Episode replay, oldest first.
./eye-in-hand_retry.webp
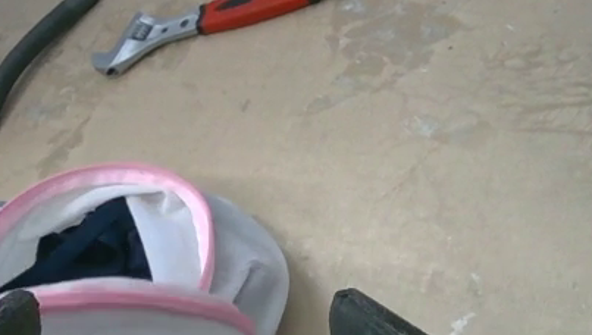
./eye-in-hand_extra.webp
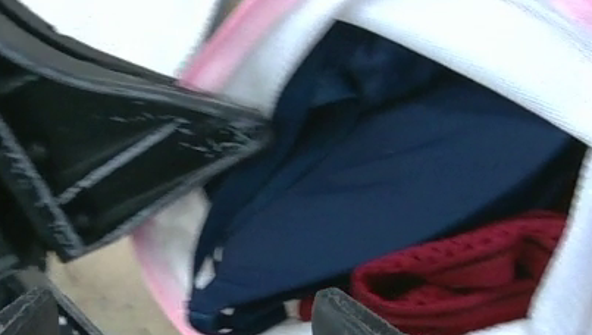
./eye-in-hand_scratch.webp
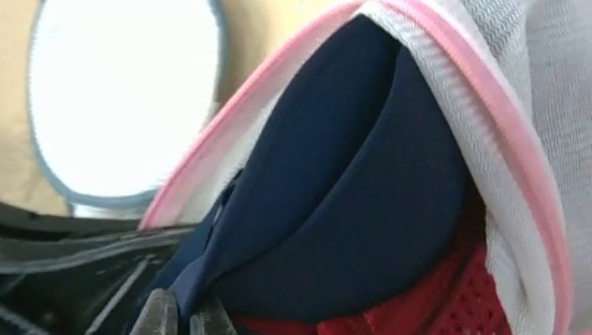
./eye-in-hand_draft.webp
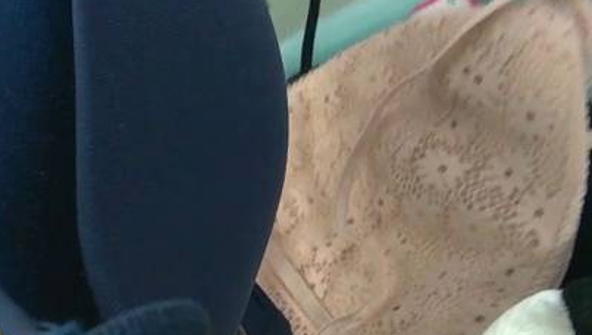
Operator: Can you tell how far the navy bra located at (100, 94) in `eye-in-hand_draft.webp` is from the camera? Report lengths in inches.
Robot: The navy bra located at (100, 94) in `eye-in-hand_draft.webp` lies at roughly 3.6 in from the camera.
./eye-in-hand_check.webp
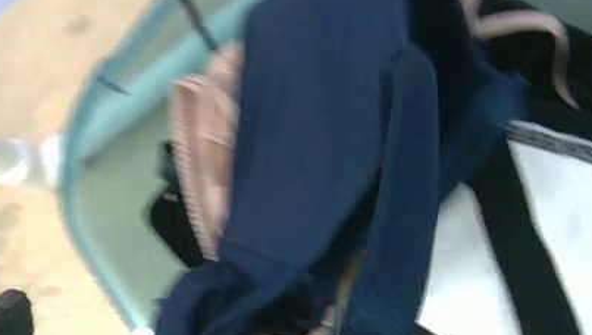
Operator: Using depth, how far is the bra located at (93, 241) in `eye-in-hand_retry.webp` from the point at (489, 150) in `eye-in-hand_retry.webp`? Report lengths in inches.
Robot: distance from the bra located at (93, 241) in `eye-in-hand_retry.webp` to the point at (489, 150) in `eye-in-hand_retry.webp` is roughly 9.4 in
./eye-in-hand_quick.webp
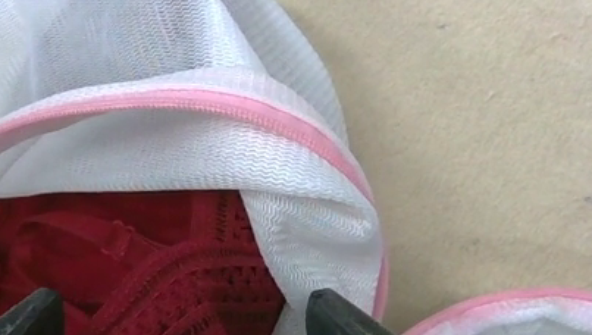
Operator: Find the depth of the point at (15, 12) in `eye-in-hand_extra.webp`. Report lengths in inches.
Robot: The distance from the camera to the point at (15, 12) in `eye-in-hand_extra.webp` is 7.8 in.
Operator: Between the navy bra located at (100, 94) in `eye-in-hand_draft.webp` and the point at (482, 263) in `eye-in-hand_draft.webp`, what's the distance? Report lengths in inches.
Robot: Measured point to point, the navy bra located at (100, 94) in `eye-in-hand_draft.webp` and the point at (482, 263) in `eye-in-hand_draft.webp` are 6.0 in apart.
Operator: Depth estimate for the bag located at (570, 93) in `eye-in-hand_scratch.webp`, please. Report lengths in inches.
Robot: Looking through the camera, the bag located at (570, 93) in `eye-in-hand_scratch.webp` is about 6.9 in away.
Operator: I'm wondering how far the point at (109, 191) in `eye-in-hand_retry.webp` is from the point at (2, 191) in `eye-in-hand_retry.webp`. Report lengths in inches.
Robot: From the point at (2, 191) in `eye-in-hand_retry.webp` to the point at (109, 191) in `eye-in-hand_retry.webp` it is 10.2 in.
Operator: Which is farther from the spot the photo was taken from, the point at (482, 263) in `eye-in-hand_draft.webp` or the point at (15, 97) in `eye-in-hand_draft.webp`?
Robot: Of the point at (482, 263) in `eye-in-hand_draft.webp` and the point at (15, 97) in `eye-in-hand_draft.webp`, the one farther from the camera is the point at (482, 263) in `eye-in-hand_draft.webp`.
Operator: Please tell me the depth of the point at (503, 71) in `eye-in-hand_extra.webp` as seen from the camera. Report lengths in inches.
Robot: The distance between the lens and the point at (503, 71) in `eye-in-hand_extra.webp` is 7.8 in.
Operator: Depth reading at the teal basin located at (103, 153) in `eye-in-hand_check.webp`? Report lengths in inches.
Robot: From where the picture was taken, the teal basin located at (103, 153) in `eye-in-hand_check.webp` is about 14.2 in away.
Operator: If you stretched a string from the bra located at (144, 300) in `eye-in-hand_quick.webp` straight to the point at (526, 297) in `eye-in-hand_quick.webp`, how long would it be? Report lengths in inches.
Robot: Going straight from the bra located at (144, 300) in `eye-in-hand_quick.webp` to the point at (526, 297) in `eye-in-hand_quick.webp` covers 4.6 in.
